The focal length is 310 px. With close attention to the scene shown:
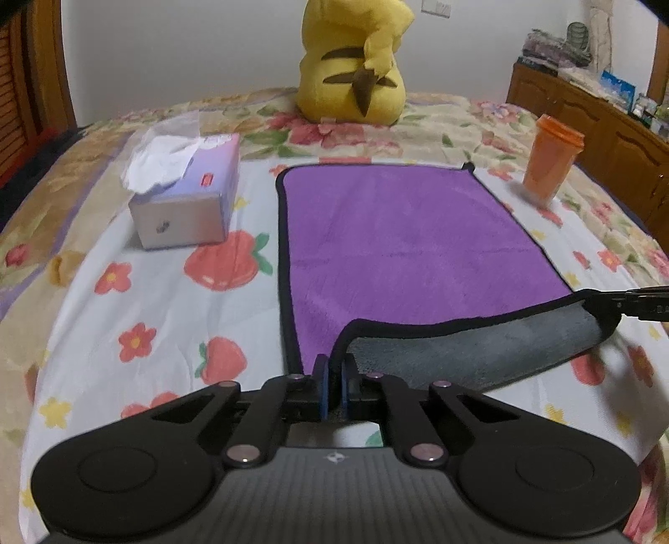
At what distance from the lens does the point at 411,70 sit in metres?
1.36

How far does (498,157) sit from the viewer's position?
0.56 meters

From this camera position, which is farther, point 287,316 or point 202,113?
point 202,113

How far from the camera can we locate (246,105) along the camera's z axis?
67.8cm

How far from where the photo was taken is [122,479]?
0.04m

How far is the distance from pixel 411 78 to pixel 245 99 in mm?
1158

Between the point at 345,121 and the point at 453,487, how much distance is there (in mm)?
648

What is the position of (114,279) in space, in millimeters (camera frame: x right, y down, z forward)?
(-206, -9, 231)

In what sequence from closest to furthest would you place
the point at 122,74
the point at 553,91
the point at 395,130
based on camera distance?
the point at 395,130 → the point at 122,74 → the point at 553,91

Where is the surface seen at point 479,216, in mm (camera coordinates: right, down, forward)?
(172, -90, 345)

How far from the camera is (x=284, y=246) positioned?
27.4 centimetres

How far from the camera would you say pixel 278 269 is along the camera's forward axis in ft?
0.83

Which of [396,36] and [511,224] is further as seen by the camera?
[396,36]

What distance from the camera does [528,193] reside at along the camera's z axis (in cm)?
40.6

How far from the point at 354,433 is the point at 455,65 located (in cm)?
191.8

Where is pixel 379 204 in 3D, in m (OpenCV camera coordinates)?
(0.046, -0.096, 0.338)

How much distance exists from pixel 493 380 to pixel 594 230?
462 mm

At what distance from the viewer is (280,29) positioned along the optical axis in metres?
1.09

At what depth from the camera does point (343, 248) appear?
11.01 inches

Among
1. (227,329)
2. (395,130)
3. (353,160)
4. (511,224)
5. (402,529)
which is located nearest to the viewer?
(402,529)

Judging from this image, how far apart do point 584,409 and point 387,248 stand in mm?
231

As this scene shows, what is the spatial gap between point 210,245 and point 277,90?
690 millimetres

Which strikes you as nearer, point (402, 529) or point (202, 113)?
point (402, 529)
